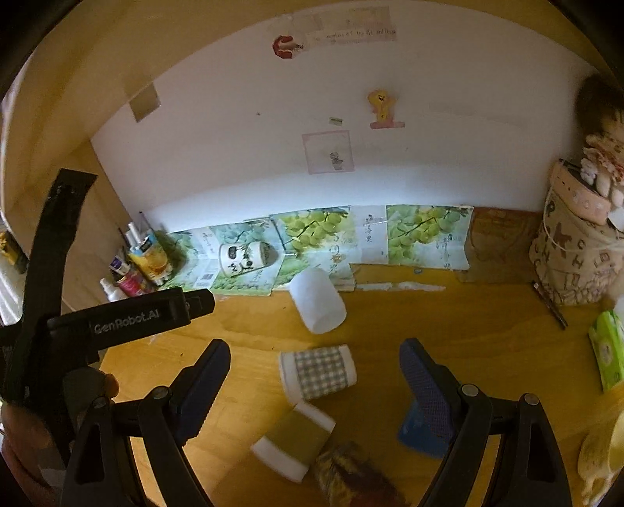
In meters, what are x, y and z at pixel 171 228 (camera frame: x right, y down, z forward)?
(-0.354, -0.114, 0.506)

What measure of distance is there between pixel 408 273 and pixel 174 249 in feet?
1.838

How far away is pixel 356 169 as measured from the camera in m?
0.339

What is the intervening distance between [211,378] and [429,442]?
0.224 m

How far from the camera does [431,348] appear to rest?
0.297 m

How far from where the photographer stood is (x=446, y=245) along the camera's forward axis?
1.328ft

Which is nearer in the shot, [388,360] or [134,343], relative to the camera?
[388,360]

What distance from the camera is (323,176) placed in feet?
1.179

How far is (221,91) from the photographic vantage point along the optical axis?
26.6 cm

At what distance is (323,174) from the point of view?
35.6 centimetres

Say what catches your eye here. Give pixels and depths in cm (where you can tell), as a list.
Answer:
- blue cup [415,433]: 19.0 cm
- patterned dark cup [351,476]: 16.3 cm
- white cup [318,300]: 33.9 cm
- yellow mug [601,460]
- panda mug [246,259]: 45.0 cm
- brown-and-white paper cup [293,445]: 20.0 cm

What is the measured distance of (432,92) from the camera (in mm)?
223

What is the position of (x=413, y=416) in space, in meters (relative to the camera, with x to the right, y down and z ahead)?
(0.099, 0.144, 0.201)

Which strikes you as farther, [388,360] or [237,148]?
[237,148]

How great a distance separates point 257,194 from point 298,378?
31.2 cm

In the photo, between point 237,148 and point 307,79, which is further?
point 237,148

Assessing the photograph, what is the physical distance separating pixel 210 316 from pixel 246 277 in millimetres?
109

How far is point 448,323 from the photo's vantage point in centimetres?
31.6
